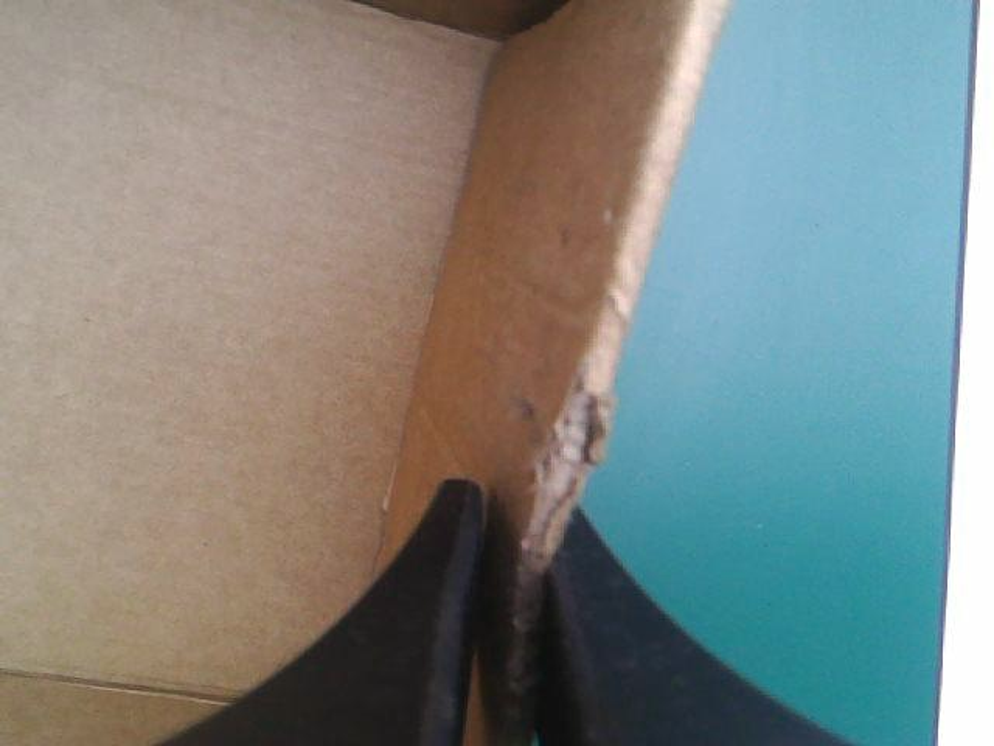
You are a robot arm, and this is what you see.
Q: Work out how far the gripper fingertips are from the box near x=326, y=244. Round it. Answer in a sentence.
A: Right now, the box is 4 in from the gripper tips.
